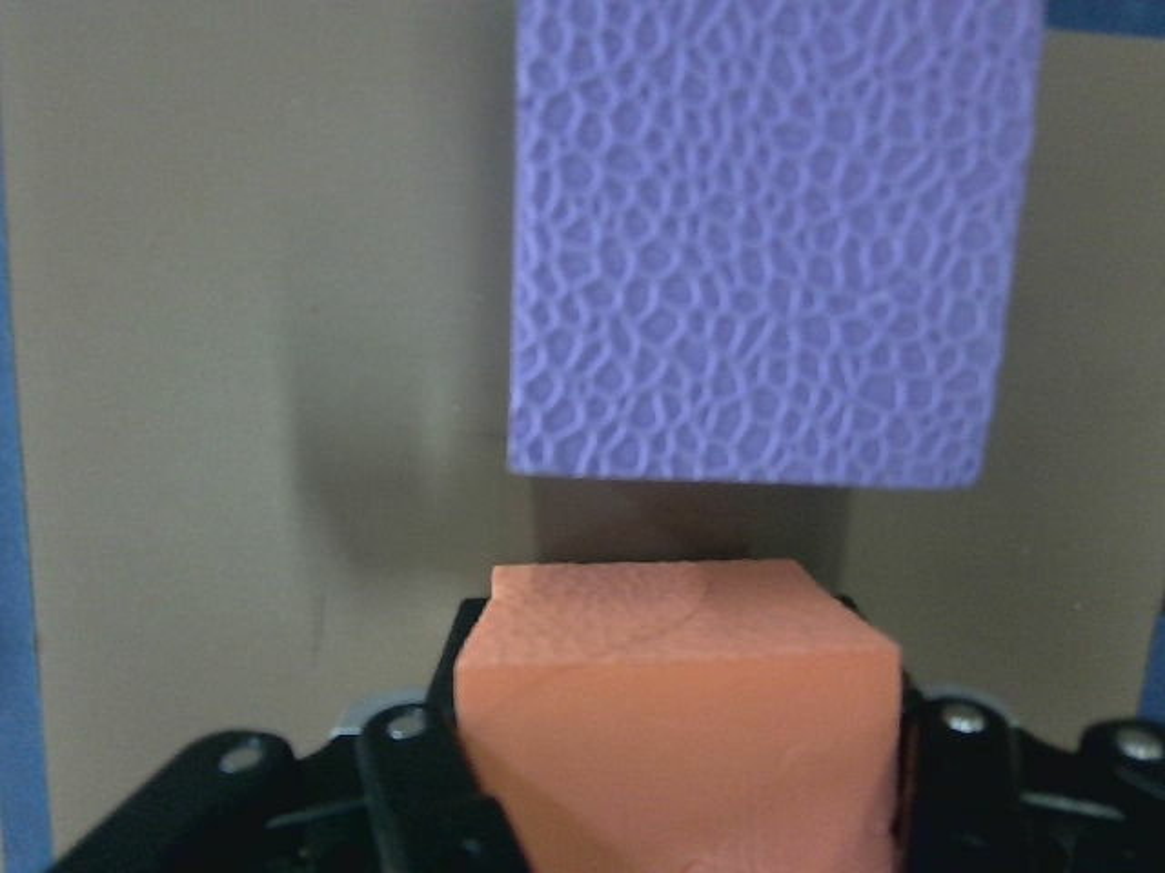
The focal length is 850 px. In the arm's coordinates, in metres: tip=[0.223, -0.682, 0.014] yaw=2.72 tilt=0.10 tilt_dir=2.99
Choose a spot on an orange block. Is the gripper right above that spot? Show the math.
Orange block: pixel (665, 717)
Spot straight below the gripper: (658, 640)
Offset right in the picture ≈ -0.005 m
Offset up in the picture ≈ 0.010 m, ignoring height (the point only appears below the landing spot because of the viewpoint)
Picture right, in the arm's axes = (cos(yaw), sin(yaw)) = (cos(2.72), sin(2.72)) = (-0.912, 0.409)
Picture up, in the arm's axes = (-sin(yaw), cos(yaw)) = (-0.409, -0.912)
Move = offset right · picture right + offset up · picture up = -0.005 · (-0.912, 0.409) + 0.010 · (-0.409, -0.912) = (0.000, -0.011) m
Target = tip + move = (0.223, -0.682) + (0.000, -0.011) = (0.223, -0.693) m
Distance to move = √(0.000² + (-0.011)²) = 0.011 m
Lined up (within 0.02 m)? 0.011 < 0.02, so yes
